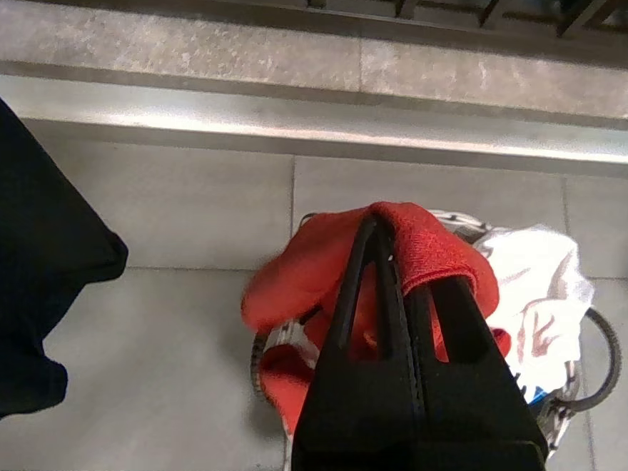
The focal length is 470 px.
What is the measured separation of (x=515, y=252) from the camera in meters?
0.571

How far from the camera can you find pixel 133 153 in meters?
0.957

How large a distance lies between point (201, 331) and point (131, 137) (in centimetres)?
39.4

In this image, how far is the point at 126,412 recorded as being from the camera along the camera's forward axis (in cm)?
83.8

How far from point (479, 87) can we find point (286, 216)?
0.436 m

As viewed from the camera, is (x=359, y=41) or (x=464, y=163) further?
(x=464, y=163)

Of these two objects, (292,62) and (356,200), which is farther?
(356,200)

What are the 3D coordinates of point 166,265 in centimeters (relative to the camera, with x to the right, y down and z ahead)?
(-27.6, 5.7, 91.2)

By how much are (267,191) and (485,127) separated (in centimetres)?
44.0

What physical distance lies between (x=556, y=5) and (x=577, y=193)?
46.5cm

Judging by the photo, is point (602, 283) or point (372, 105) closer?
point (372, 105)

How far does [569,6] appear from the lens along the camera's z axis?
0.684 metres

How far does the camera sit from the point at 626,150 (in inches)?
36.32

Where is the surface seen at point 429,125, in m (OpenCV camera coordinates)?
(0.213, -0.202, 0.840)

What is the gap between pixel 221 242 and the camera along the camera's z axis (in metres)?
0.928

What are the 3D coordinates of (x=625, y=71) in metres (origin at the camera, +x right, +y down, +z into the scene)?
(0.533, -0.281, 0.753)

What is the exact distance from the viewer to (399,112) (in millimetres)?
775

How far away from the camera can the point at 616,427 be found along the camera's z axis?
89.5 centimetres

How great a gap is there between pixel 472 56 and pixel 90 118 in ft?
2.199

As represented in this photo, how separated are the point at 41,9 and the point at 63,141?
320 millimetres

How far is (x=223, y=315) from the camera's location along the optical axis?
894 mm
